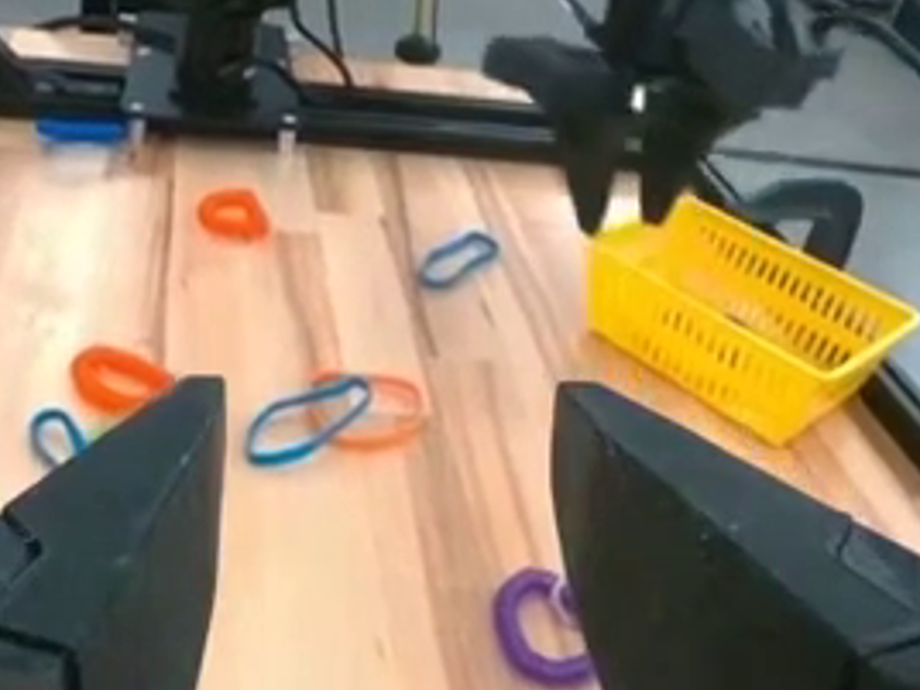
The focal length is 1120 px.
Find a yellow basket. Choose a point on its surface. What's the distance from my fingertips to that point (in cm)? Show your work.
Where the fingertips would meet: at (410, 419), depth ≈ 10.9 cm
Yellow basket: at (750, 362), depth ≈ 55.8 cm
Forward = object depth − fingertip depth = 55.8 − 10.9 = 44.9 cm
Right of the fingertips ≈ 21.4 cm
Down from the fingertips ≈ 4.8 cm
Distance = √(forward² + right² + down²) = √(44.9² + 21.4² + 4.8²) = 50.0 cm
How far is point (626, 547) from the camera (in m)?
0.089
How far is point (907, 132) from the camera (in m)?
3.375
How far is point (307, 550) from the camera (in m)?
0.462
